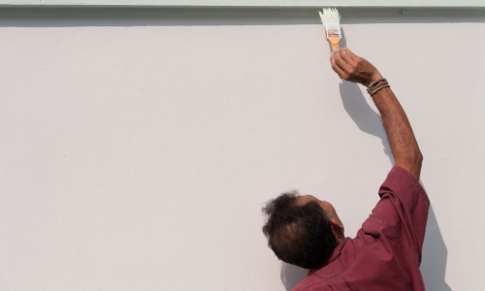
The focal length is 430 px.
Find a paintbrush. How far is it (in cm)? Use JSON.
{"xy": [332, 26], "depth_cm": 117.3}
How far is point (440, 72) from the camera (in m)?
1.23
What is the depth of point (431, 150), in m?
1.21
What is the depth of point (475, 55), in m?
1.26
